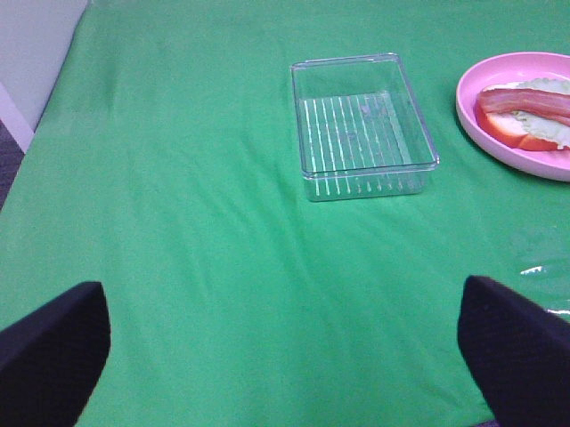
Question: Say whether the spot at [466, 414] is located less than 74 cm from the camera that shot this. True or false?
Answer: True.

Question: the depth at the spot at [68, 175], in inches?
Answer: 19.8 in.

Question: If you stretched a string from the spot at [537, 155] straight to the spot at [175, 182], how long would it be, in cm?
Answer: 39.3 cm.

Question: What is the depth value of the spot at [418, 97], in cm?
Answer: 55.9 cm.

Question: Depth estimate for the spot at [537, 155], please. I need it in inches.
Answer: 18.8 in.

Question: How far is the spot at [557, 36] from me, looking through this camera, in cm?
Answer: 62.8 cm.

